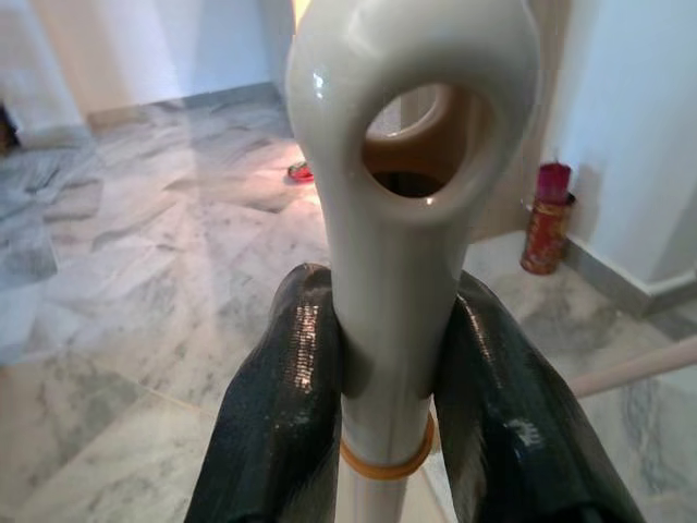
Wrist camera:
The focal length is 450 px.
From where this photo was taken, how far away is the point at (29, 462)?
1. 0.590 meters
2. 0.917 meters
2
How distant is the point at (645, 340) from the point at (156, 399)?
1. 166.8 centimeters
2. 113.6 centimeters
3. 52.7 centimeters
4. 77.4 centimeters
2
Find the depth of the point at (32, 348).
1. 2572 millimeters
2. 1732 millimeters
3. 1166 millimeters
3
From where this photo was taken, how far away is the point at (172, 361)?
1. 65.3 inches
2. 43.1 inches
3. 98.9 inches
2
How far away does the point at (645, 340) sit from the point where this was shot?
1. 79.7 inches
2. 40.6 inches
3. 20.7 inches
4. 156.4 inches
2
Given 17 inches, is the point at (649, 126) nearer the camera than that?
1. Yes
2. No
2
